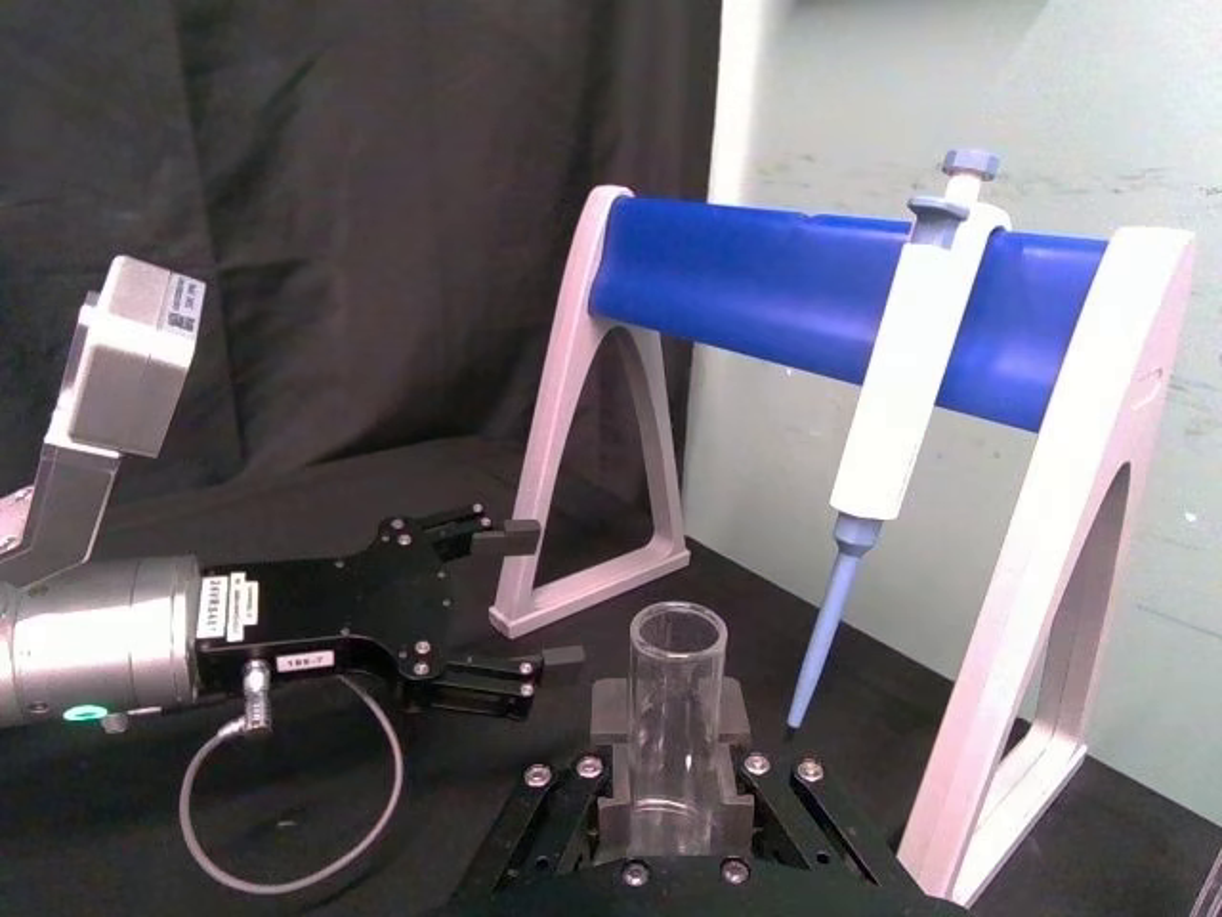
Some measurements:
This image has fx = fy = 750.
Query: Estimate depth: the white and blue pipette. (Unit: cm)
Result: approximately 27 centimeters
